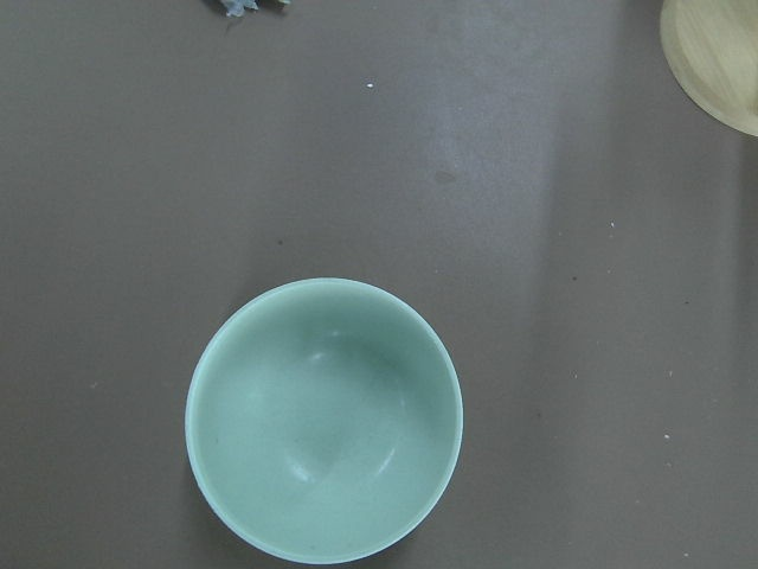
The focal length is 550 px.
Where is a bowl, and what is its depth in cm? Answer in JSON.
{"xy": [325, 415], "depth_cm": 31.6}
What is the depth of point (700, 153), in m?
0.36
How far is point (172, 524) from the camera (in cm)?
30.7
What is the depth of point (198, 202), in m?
0.35
